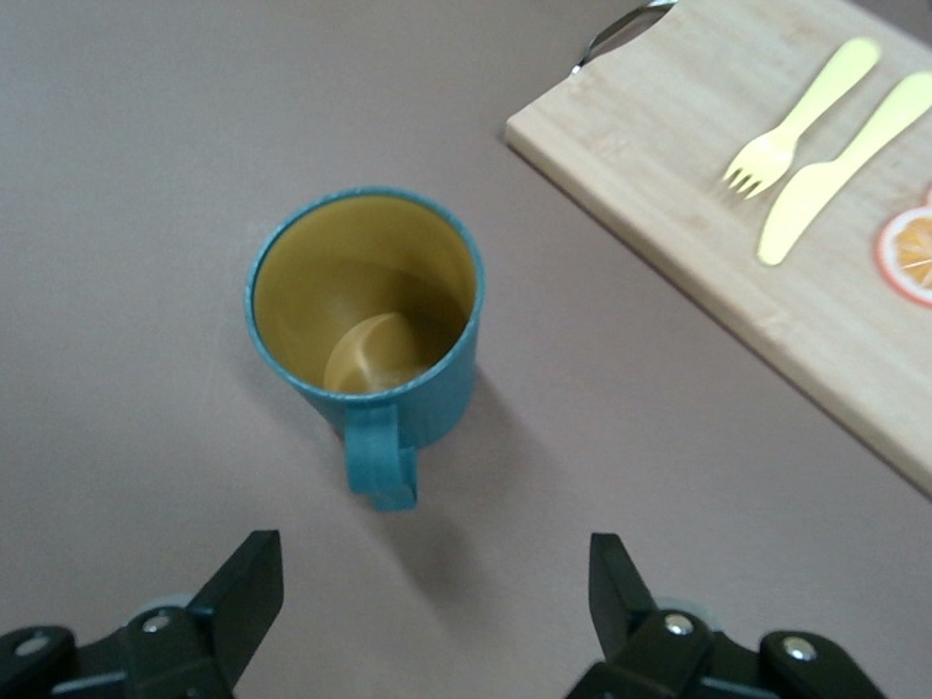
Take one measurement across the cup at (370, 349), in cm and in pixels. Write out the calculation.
Actual size ≈ 7.4 cm
Edge pixels: (302, 396), (484, 272)
Apparent size = √((484 − 302)² + (396 − 272)²) = 220 px
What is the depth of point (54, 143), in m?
0.34
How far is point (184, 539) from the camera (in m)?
0.25
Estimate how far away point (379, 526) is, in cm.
25.5
